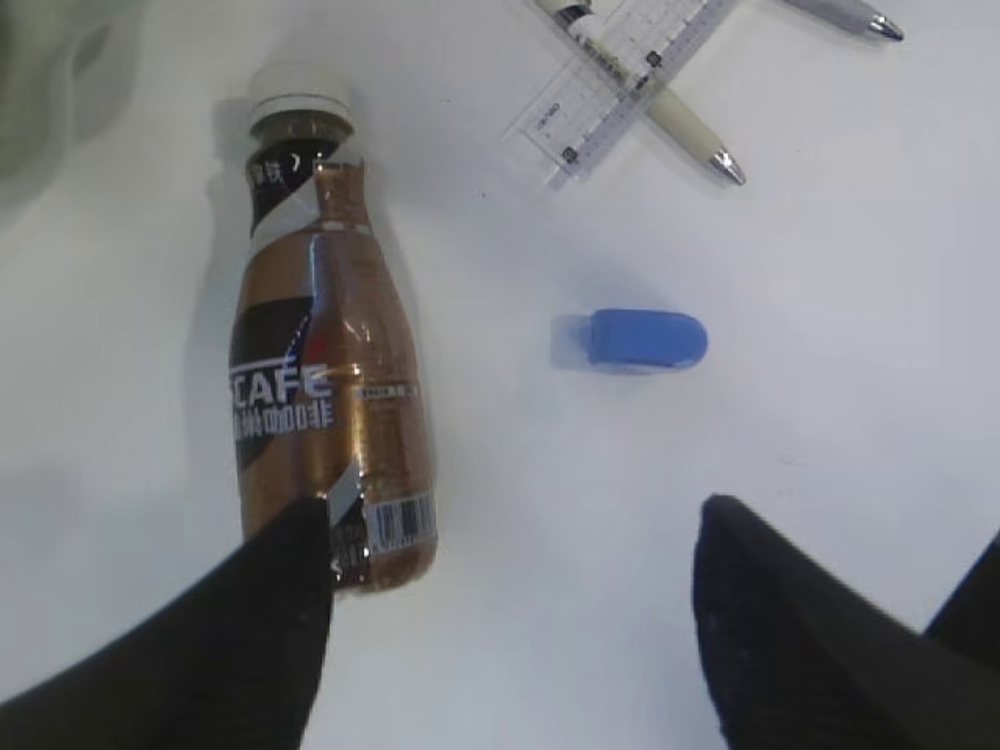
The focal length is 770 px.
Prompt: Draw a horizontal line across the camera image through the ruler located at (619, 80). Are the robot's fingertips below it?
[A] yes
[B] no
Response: [A] yes

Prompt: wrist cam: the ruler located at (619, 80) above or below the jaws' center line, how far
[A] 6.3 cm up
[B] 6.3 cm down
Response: [A] 6.3 cm up

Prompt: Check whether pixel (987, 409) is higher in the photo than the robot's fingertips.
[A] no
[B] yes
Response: [B] yes

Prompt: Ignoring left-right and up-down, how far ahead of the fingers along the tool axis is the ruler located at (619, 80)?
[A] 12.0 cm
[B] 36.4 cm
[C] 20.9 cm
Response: [C] 20.9 cm

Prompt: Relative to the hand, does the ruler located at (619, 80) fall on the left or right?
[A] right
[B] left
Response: [A] right

